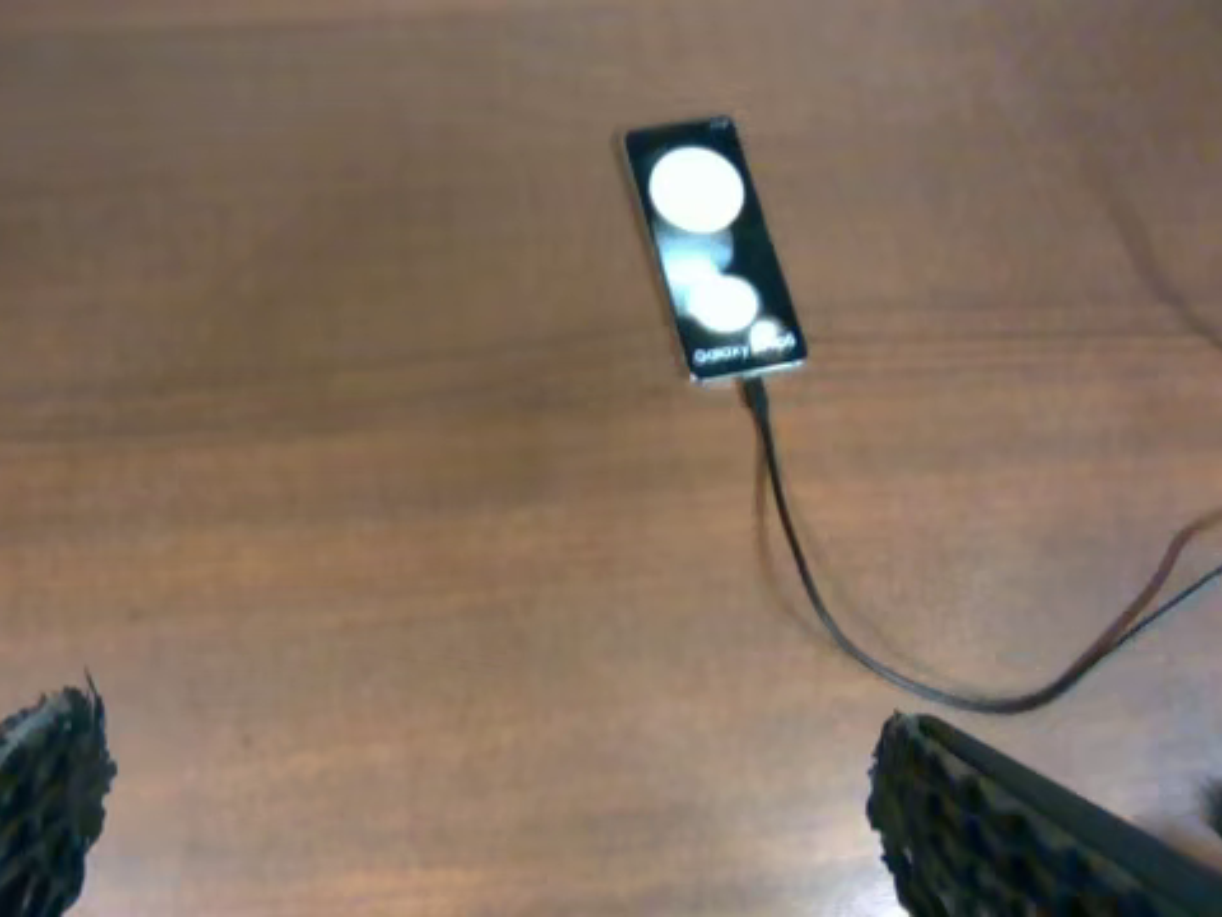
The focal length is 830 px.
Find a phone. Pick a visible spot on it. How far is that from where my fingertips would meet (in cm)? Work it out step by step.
Where the fingertips would meet: at (500, 752), depth: about 9.5 cm
Phone: at (742, 340), depth: about 47.0 cm
Forward = object depth - fingertip depth = 47.0 - 9.5 = 37.5 cm
Right of the fingertips: about 13.4 cm
Down from the fingertips: about -10.2 cm
Distance = sqrt(forward^2 + right^2 + down^2) = sqrt(37.5^2 + 13.4^2 + (-10.2)^2) = 41.1 cm
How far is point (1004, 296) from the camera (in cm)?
49.0
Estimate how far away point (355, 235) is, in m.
0.483
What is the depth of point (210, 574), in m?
0.425
